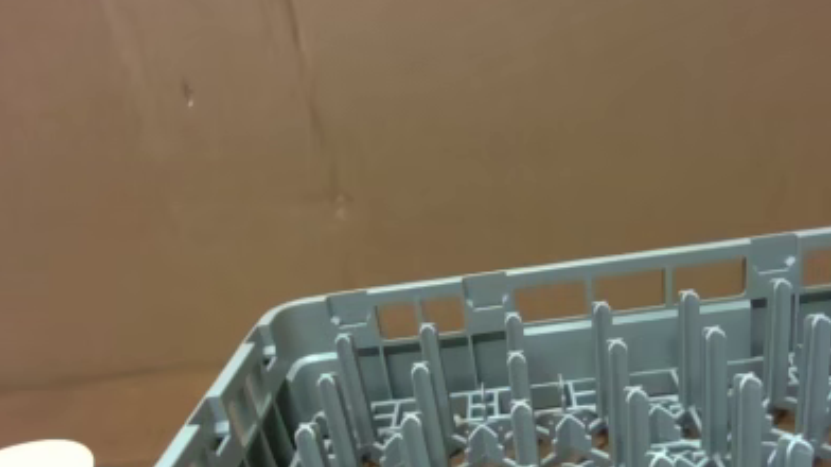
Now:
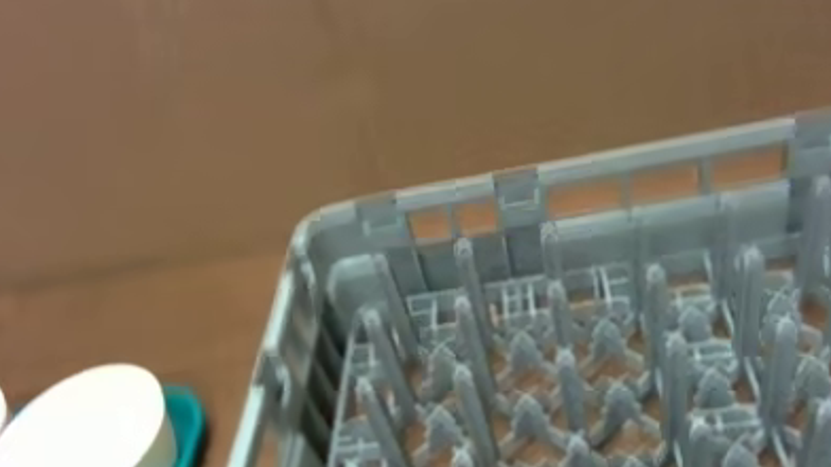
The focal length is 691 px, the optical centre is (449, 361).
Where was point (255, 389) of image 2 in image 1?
[188, 427]
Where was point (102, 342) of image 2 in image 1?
hidden
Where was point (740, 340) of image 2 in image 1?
[709, 435]
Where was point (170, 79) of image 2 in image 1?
[173, 194]
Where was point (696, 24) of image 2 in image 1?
[658, 177]
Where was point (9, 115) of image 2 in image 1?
[14, 217]
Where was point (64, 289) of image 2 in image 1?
[25, 396]
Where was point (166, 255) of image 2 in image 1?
[137, 369]
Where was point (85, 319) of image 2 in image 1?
[38, 420]
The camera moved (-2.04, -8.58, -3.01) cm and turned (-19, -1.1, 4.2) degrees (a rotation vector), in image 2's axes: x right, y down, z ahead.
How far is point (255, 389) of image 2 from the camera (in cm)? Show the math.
Same point in image 1: (188, 427)
Lens distortion: small
Corrected for the turn = (188, 427) rotated by (19, 1.1, -4.2) degrees = (195, 214)
Parallax in y = 214 - 389 = -175 px
Pixels from centre = 214 - 361 = -147 px
Depth = (focal length · move down - pixels from centre · move ahead) / parallax = (691 · (-8.58) - (-147) · (-3.01)) / (-175) = (-5928.78 - 442.47) / (-175) = -6371.25 / (-175) = 36.4 cm
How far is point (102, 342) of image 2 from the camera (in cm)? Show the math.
Same point in image 1: hidden, so can't triangulate
Depth by eye ≈ 60.9 cm
